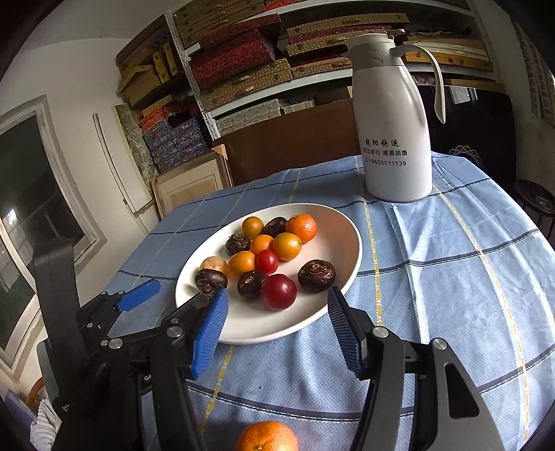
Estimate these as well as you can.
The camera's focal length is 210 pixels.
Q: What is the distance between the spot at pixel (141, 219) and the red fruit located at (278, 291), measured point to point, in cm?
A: 149 centimeters
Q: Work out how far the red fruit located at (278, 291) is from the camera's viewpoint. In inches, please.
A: 8 inches
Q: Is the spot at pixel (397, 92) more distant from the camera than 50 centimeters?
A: nope
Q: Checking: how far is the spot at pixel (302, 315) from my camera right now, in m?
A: 0.21 meters
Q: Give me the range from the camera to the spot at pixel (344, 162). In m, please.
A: 0.54 meters
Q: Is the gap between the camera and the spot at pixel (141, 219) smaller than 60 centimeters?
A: nope
